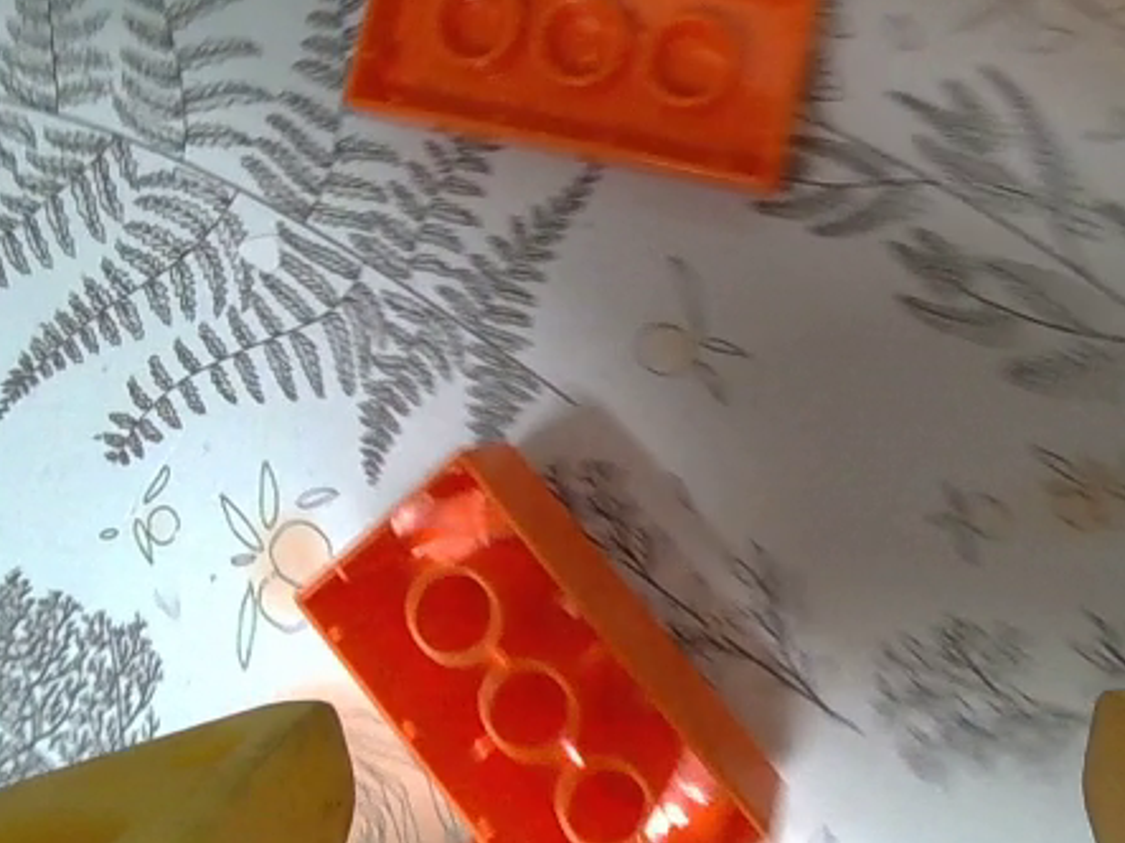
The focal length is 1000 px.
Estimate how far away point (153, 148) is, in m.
0.162
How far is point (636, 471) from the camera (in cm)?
14.9
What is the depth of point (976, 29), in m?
0.144
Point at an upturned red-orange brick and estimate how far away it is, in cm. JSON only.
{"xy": [542, 709], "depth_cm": 13.1}
